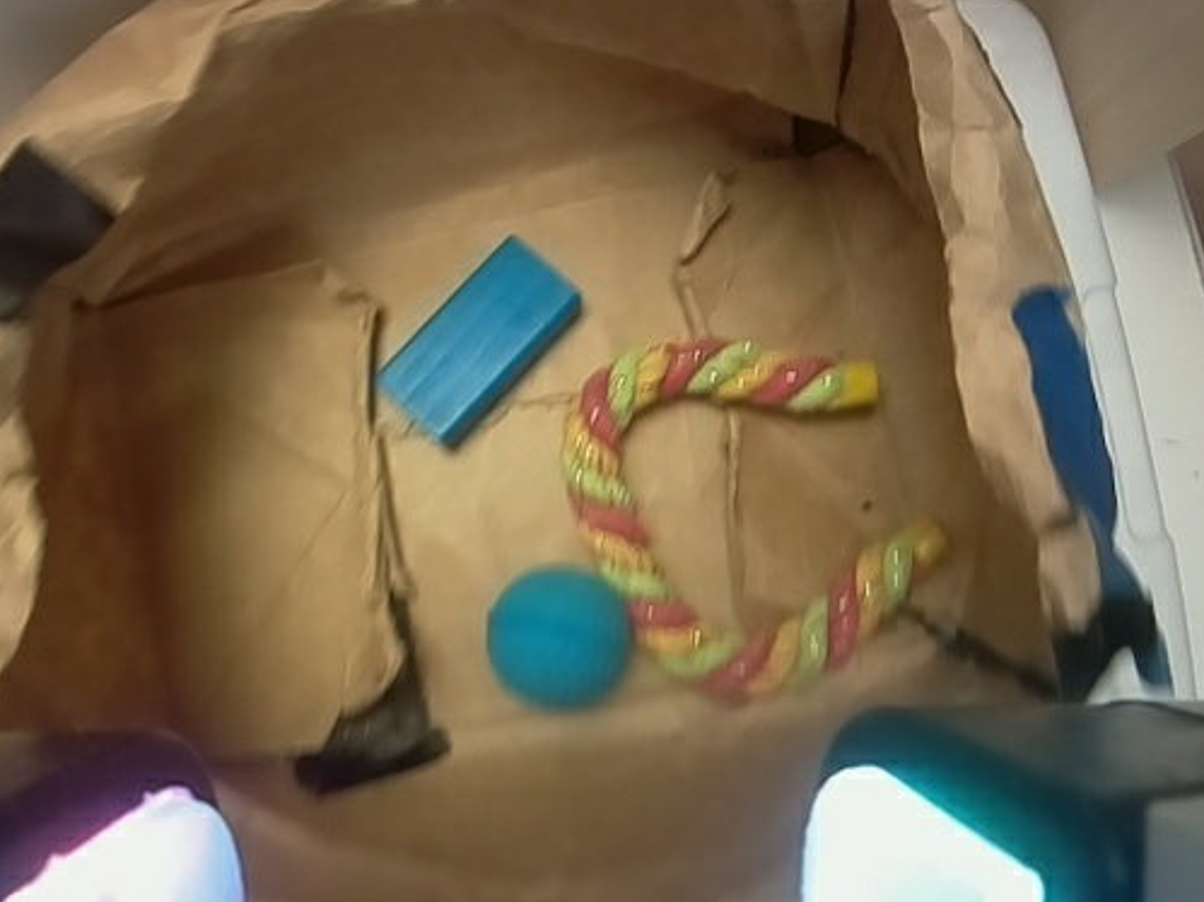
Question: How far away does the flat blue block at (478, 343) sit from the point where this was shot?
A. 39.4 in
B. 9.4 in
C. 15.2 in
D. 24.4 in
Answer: B

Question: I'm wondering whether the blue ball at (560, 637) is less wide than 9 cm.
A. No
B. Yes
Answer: B

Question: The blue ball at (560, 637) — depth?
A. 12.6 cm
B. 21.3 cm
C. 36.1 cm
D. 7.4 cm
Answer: B

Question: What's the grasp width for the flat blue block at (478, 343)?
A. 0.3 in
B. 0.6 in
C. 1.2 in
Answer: C

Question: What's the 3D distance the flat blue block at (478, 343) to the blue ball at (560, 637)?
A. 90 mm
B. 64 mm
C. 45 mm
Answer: A

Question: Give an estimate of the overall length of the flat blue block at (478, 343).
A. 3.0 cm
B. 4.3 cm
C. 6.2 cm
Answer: C

